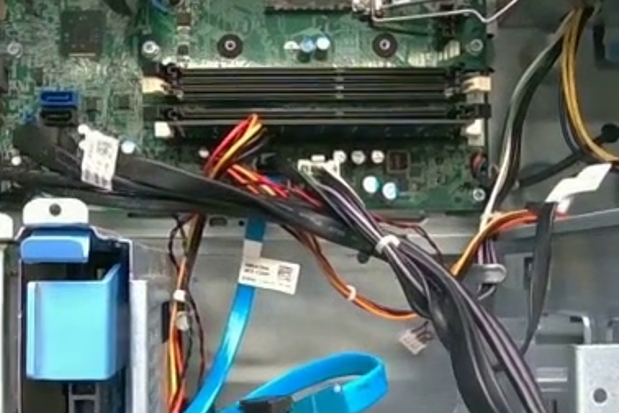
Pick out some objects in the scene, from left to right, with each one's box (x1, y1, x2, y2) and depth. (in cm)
1. blue plastic latch: [20, 229, 92, 264]; 16.9 cm
2. blue plastic latch: [25, 266, 123, 384]; 17.3 cm

